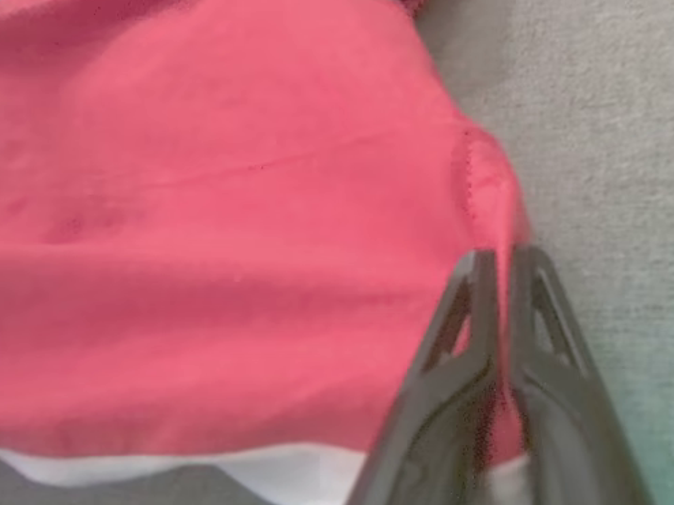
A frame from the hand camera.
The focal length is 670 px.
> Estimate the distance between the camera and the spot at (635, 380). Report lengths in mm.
105
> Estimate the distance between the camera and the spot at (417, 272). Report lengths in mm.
112
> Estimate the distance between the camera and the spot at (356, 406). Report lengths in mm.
103
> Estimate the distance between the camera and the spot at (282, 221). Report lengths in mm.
131
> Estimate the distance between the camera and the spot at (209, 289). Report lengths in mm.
126
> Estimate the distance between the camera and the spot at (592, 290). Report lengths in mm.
118
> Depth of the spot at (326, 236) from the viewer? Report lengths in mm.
124
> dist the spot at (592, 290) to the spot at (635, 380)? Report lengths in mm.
20
